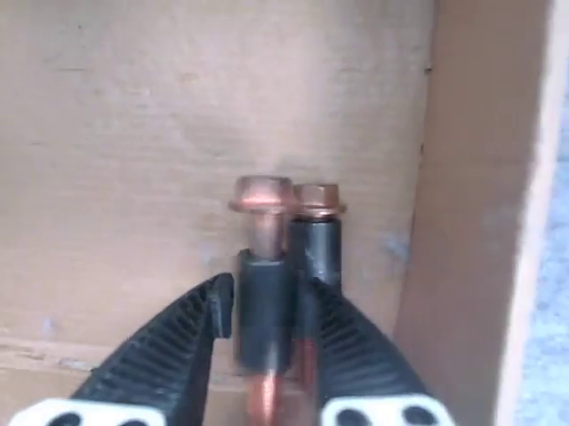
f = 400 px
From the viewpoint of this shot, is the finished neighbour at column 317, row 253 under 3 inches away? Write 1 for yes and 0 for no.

0

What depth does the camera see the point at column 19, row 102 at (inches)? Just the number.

6.2

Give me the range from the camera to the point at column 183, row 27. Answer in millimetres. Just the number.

149

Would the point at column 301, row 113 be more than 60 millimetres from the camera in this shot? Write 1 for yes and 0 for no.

1

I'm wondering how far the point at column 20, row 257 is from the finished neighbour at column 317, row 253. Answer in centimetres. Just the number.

12.3

